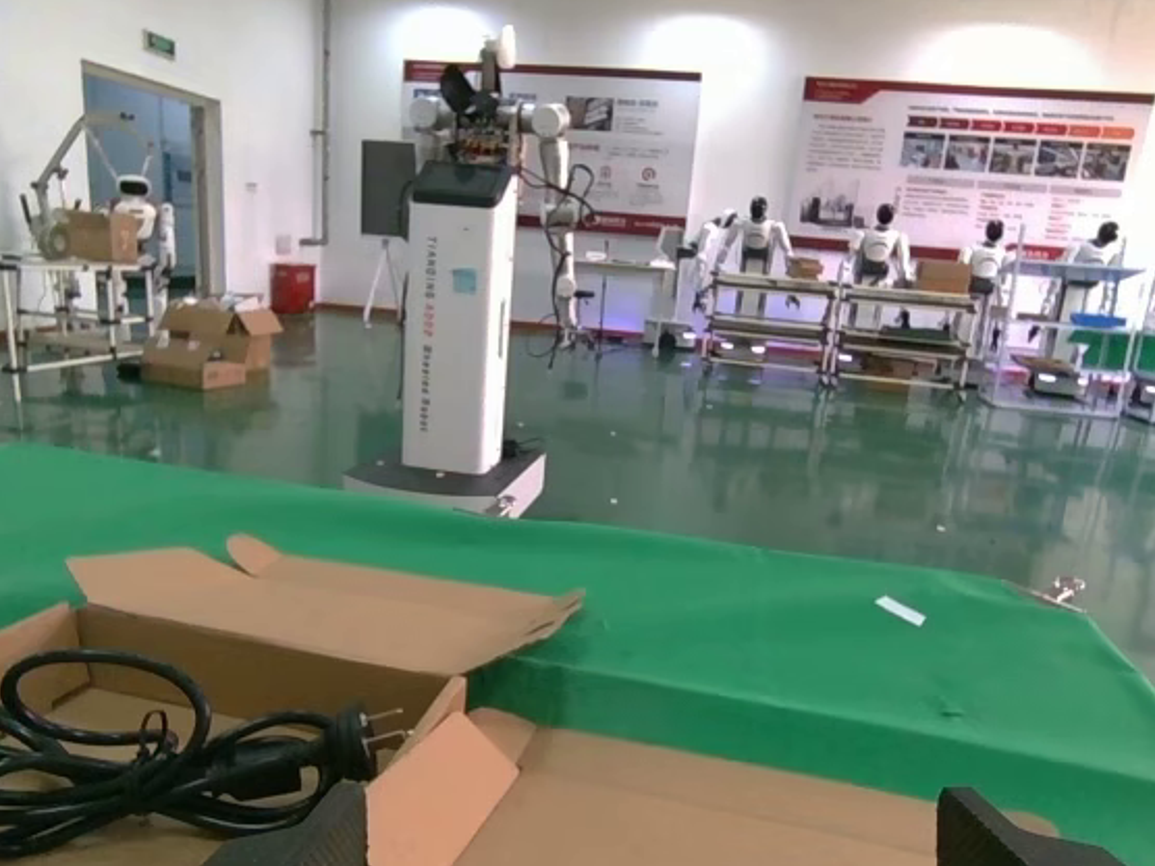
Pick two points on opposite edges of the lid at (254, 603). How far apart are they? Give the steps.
True size ≈ 29.8 cm
Edges: (77, 581), (534, 640)
Size in pixels = √((534 - 77)² + (640 - 581)²) = 461 px
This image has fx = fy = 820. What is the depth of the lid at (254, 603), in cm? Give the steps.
Depth = focal length × true size / size in pixels = 820 × 29.8 / 461 = 53.0 cm
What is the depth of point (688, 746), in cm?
48.4
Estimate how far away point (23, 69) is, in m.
4.687
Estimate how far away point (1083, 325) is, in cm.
540.5
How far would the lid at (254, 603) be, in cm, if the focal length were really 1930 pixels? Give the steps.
Depth = focal length × true size / size in pixels = 1930 × 29.8 / 461 = 124.8 cm
